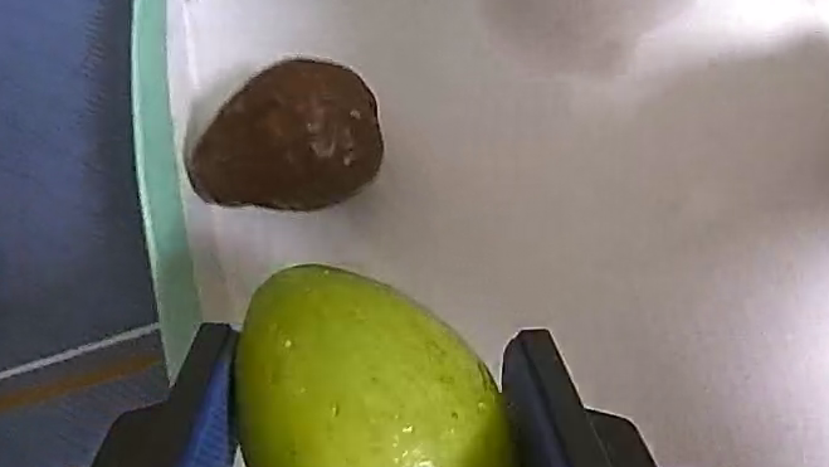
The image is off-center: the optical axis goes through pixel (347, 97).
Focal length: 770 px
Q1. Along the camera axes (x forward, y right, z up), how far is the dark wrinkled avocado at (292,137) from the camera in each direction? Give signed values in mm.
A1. (164, -15, 0)

